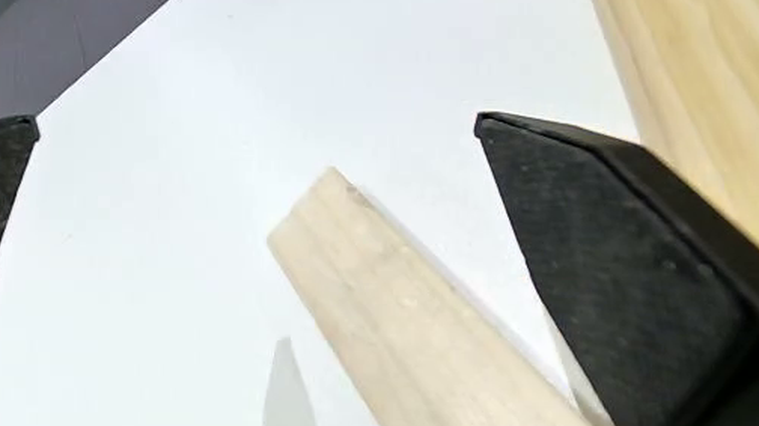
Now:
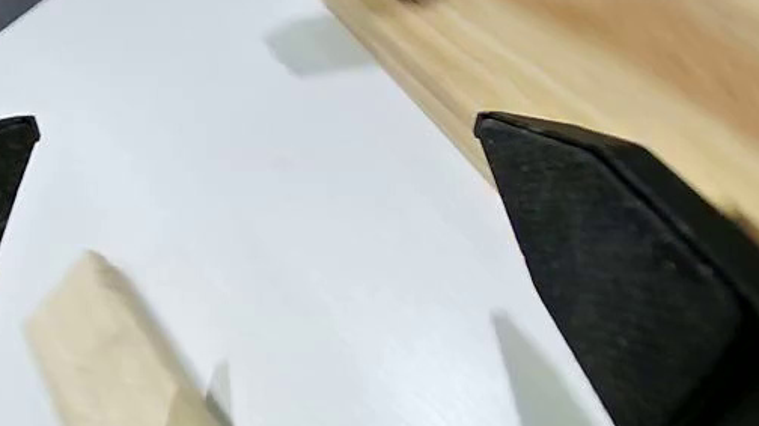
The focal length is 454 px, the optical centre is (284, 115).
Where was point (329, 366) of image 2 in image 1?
[557, 392]
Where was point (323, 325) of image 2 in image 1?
[535, 333]
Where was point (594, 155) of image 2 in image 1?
on the gripper
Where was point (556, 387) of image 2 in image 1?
out of view
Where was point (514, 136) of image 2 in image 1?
on the gripper
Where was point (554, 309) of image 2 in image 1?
on the gripper
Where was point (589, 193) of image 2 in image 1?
on the gripper
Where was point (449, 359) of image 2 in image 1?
out of view
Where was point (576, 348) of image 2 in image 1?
on the gripper
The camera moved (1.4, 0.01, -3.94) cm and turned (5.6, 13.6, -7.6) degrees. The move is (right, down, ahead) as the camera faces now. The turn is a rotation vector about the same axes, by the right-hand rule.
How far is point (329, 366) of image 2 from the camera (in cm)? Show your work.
In image 1: (557, 392)
Lens distortion: small
Without the rotation = (557, 392) rotated by (-5.6, -13.6, 7.6) degrees = (401, 452)
Parallax in y = 452 - 366 = 86 px
Pixels from centre = 452 - 115 = 337 px
Depth = (focal length × move down - pixels from centre × move ahead) / parallax = (454 × 0.01 - 337 × (-3.94)) / 86 = (4.54 - (-1327.78)) / 86 = 1332.32 / 86 = 15.5 cm
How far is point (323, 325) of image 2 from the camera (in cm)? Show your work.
In image 1: (535, 333)
Lens distortion: small
Without the rotation = (535, 333) rotated by (-5.6, -13.6, 7.6) degrees = (387, 392)
Parallax in y = 392 - 325 = 67 px
Pixels from centre = 392 - 115 = 277 px
Depth = (focal length × move down - pixels from centre × move ahead) / parallax = (454 × 0.01 - 277 × (-3.94)) / 67 = (4.54 - (-1091.38)) / 67 = 1095.92 / 67 = 16.4 cm
